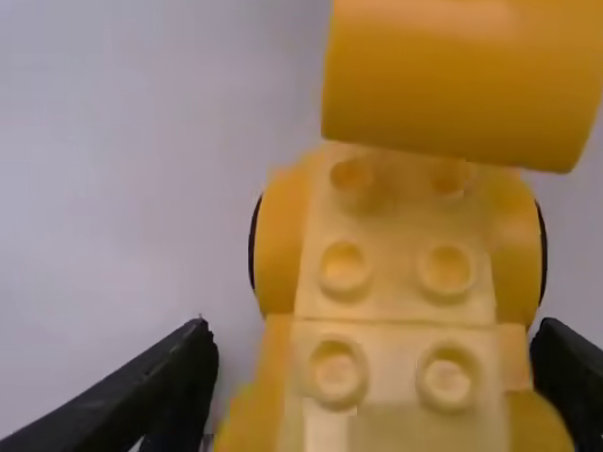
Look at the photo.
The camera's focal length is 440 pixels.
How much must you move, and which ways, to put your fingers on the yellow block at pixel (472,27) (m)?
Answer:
Approximately 0.012 m right, 0.067 m up and 0.017 m back.
